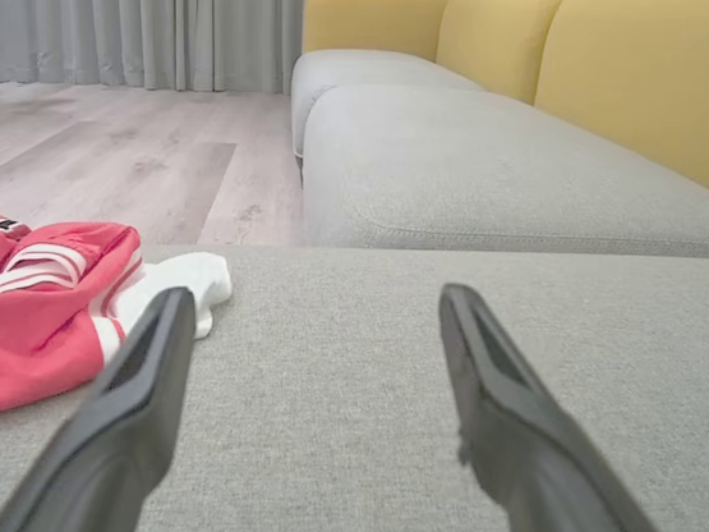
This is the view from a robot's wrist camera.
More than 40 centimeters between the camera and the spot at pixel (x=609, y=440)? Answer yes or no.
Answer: No.
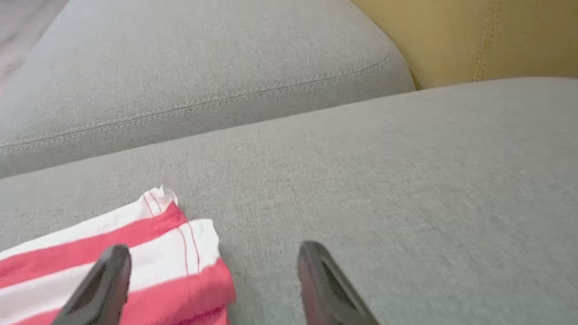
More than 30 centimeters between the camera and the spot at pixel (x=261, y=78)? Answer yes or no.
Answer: Yes.
